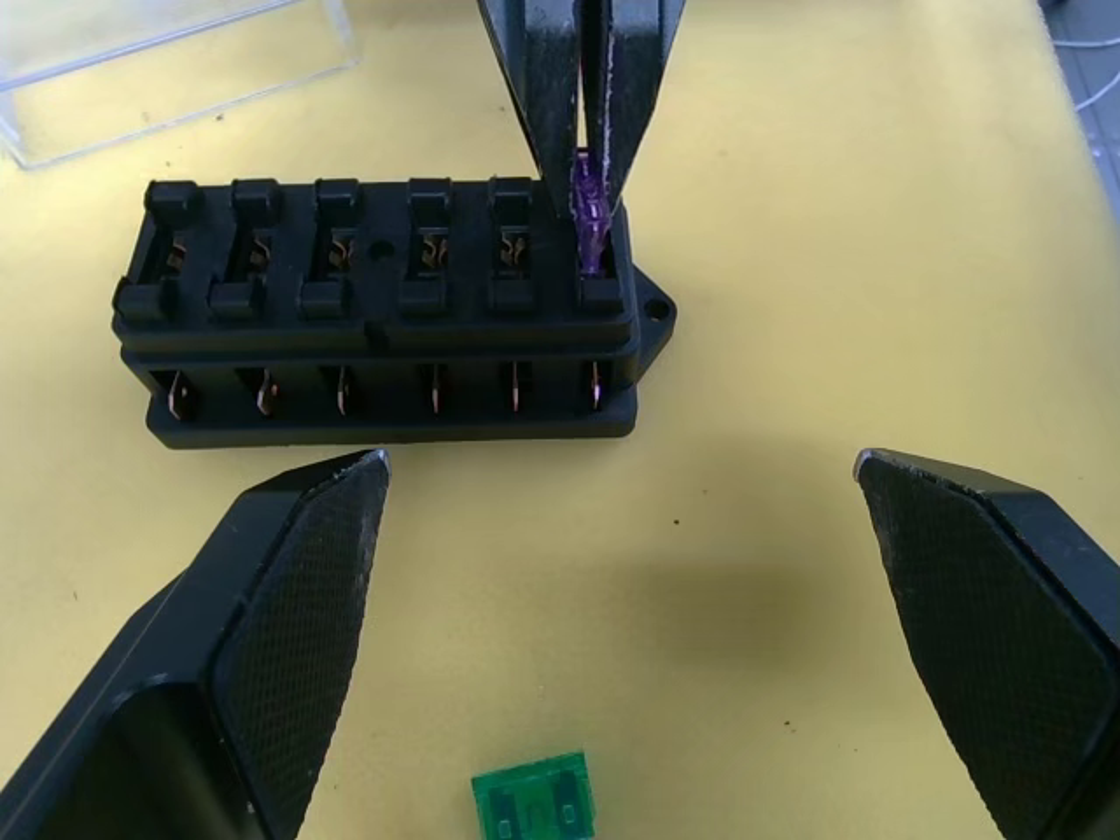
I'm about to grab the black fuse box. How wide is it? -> Close to 4.6 cm.
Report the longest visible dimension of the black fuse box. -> It's about 9.6 cm long.
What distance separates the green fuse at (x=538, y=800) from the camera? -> Roughly 9.9 cm.
